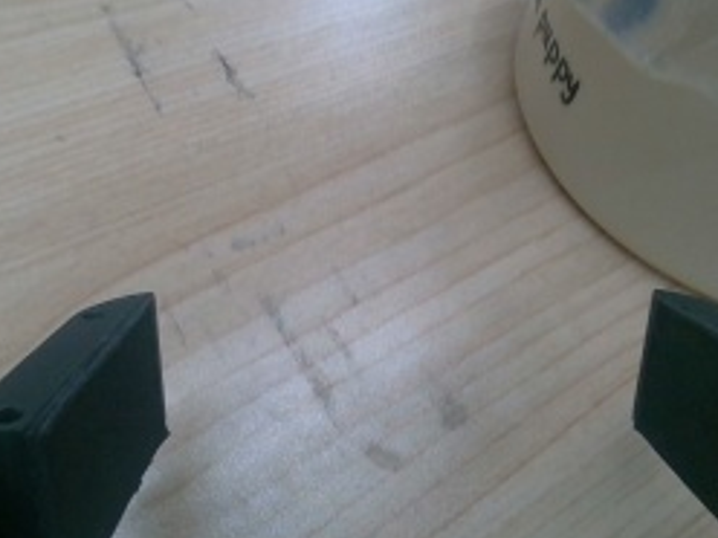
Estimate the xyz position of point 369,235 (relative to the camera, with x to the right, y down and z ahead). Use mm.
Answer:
(2, -8, 148)

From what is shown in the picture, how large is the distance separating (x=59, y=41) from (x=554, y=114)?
0.129m

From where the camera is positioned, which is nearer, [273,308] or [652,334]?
[652,334]

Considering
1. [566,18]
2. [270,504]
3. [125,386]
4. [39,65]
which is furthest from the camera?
[39,65]

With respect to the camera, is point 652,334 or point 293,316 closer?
point 652,334

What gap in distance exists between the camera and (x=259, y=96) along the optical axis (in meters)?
0.165

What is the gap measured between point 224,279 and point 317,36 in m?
0.079

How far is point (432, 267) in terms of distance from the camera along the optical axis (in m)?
0.146

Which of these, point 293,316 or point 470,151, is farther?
point 470,151

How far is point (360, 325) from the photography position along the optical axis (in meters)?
0.137

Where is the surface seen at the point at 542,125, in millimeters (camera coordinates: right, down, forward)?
(45, -35, 157)

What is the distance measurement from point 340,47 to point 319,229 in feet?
0.195

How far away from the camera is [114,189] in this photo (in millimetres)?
147

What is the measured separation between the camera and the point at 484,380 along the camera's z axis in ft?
0.439

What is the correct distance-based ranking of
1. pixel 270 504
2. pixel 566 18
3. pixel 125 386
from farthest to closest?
pixel 566 18, pixel 270 504, pixel 125 386

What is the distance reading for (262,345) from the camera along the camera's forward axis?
0.132 m

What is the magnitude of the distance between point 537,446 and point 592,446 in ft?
0.038

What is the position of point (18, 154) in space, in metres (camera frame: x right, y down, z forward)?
(-0.082, -0.027, 0.148)

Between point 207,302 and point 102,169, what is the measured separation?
0.044 meters

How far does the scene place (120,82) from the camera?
0.162m

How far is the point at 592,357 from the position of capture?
139 mm

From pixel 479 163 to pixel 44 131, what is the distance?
108 mm

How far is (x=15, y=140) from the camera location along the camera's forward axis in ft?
0.492
